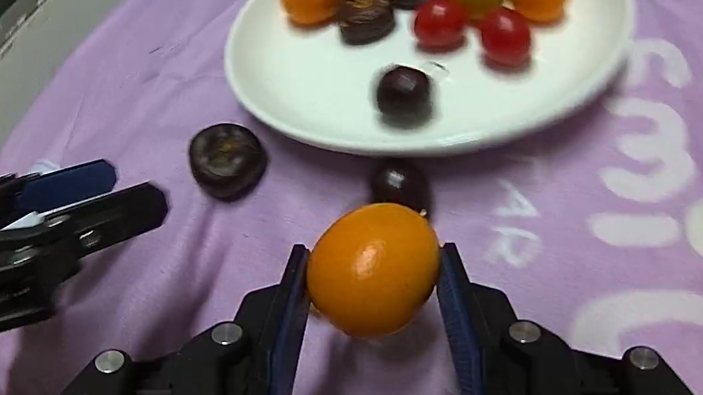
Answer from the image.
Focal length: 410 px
With a barrier placed midway between the orange fruit @ (x=374, y=265) and the dark round fruit @ (x=226, y=155), which side of it in the image, left or right, would the arm reach to grab the dark round fruit @ (x=226, y=155)?
Answer: left
Which direction, as seen by the camera, would carry the orange fruit @ (x=374, y=265) toward the dark round fruit @ (x=226, y=155) rather than away from it: left or right?
Answer: left
If you cropped rows off the top of the photo one at a time, which of the dark round fruit @ (x=226, y=155) or the orange fruit @ (x=374, y=265) would disappear first?
Answer: the dark round fruit
Reading the image line by line, starting at the top like a page of text, which of the dark round fruit @ (x=226, y=155) or the orange fruit @ (x=374, y=265) comes later?
Answer: the orange fruit
